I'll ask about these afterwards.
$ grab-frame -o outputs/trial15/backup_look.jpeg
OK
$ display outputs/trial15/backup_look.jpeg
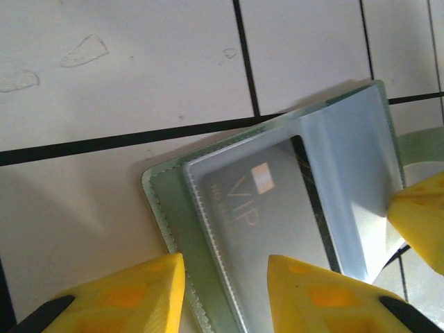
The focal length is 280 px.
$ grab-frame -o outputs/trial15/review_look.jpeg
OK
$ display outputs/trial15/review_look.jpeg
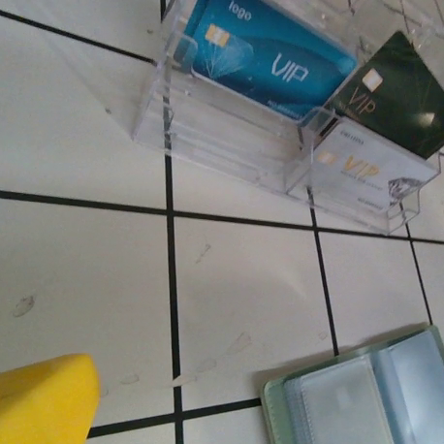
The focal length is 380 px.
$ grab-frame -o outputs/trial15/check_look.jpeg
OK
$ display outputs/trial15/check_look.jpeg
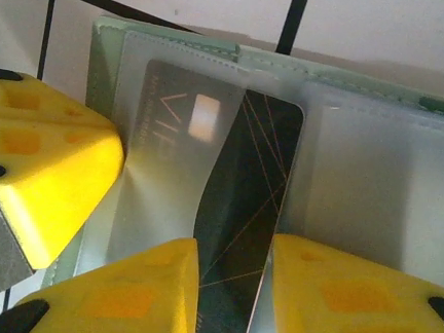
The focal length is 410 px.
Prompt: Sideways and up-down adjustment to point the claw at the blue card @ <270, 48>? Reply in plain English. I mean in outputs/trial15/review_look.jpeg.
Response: Go 0.6cm left and 7.1cm up.

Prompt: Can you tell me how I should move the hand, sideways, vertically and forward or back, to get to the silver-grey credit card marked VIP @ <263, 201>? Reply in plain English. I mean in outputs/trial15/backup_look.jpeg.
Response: 1.6cm right, 1.2cm up and 2.3cm forward in the hand's frame.

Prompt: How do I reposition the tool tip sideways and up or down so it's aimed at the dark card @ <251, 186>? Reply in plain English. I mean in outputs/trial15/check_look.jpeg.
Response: Translate 0.4cm right and 1.0cm up.

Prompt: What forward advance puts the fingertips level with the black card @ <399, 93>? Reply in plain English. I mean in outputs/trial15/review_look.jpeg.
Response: Estimated 17.4cm.

